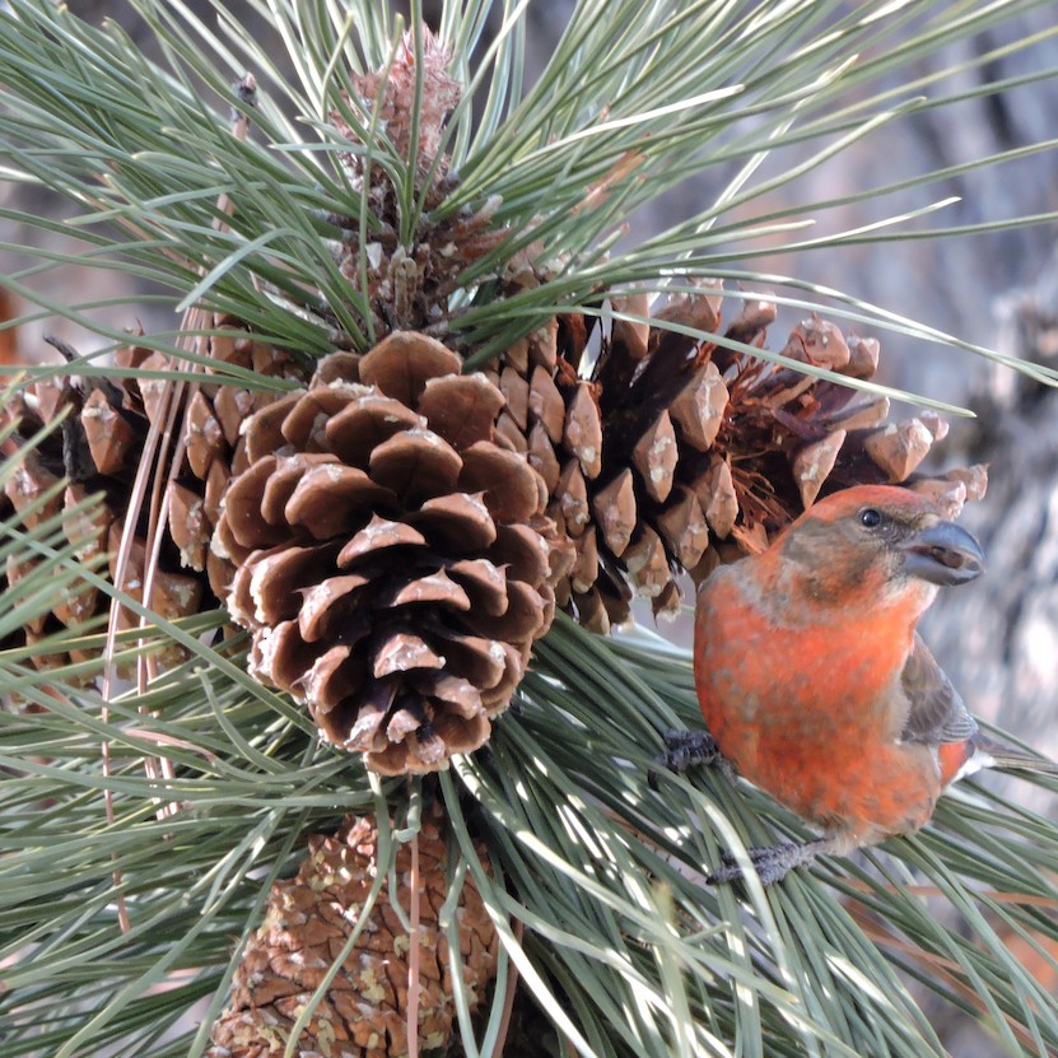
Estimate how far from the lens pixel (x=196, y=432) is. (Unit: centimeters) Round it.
Approx. 43 cm
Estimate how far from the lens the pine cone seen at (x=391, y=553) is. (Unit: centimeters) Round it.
Approx. 42 cm
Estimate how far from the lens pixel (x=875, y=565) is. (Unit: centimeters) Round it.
Approx. 52 cm
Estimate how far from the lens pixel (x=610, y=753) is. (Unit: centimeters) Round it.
Approx. 46 cm
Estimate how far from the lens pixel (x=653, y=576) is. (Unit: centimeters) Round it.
Approx. 47 cm
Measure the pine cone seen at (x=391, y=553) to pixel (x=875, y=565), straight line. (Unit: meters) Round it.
Approx. 0.15 m
